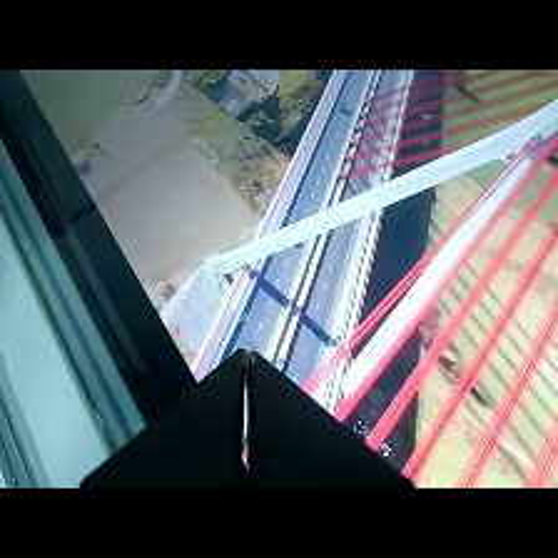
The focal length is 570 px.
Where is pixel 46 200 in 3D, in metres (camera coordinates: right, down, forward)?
(-0.241, -0.133, 0.702)

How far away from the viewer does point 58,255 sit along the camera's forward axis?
660 millimetres

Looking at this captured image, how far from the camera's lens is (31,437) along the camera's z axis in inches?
22.95

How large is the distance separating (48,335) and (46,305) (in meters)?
0.04

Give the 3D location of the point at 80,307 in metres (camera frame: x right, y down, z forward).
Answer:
(-0.175, -0.001, 0.620)

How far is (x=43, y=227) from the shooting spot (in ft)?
2.24

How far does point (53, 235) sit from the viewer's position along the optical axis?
0.68m

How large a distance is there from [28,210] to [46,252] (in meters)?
0.07

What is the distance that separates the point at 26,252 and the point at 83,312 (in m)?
0.13

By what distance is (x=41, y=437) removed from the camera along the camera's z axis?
1.892 ft

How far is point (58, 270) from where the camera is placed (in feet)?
2.13

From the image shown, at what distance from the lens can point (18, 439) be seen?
588mm

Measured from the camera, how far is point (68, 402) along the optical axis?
0.58 meters

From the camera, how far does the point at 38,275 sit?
2.163ft

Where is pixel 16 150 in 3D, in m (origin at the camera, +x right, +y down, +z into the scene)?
(-0.301, -0.211, 0.761)
